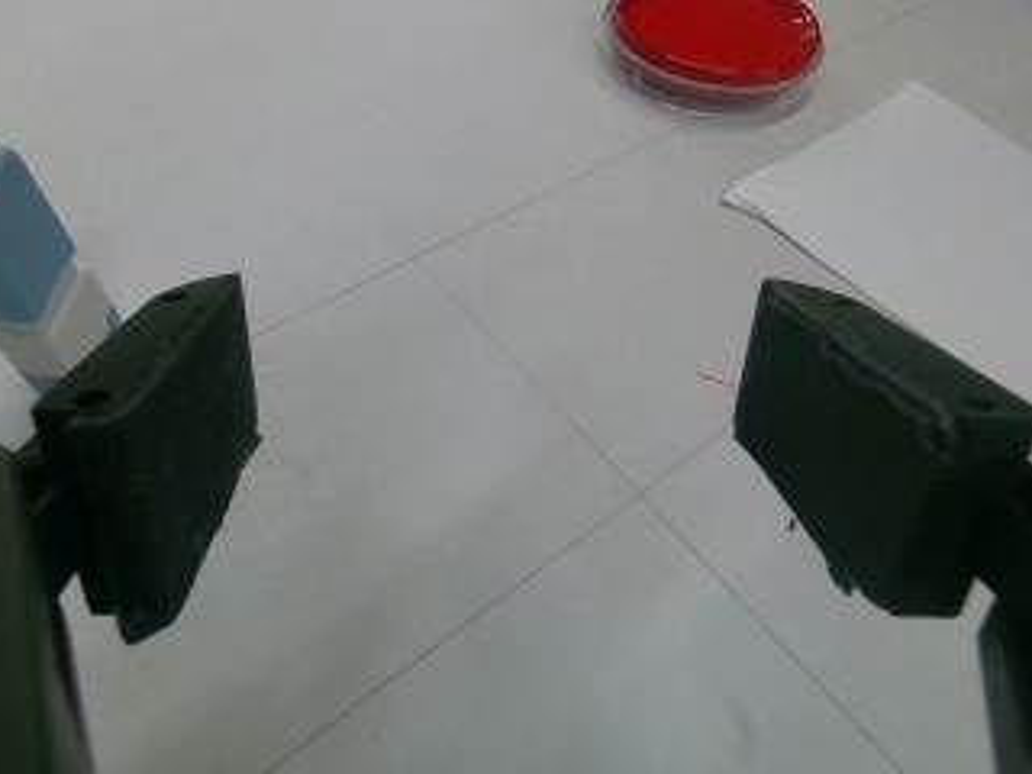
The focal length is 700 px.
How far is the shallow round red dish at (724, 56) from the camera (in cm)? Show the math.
True size ≈ 7.3 cm
Edges: (614, 54), (820, 54)
Size in pixels = 820 - 614 = 206 px
Depth = focal length × true size / size in pixels = 700 × 7.3 / 206 = 24.8 cm
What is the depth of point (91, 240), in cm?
20.0
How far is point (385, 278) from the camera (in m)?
0.20
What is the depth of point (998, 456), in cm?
7.0
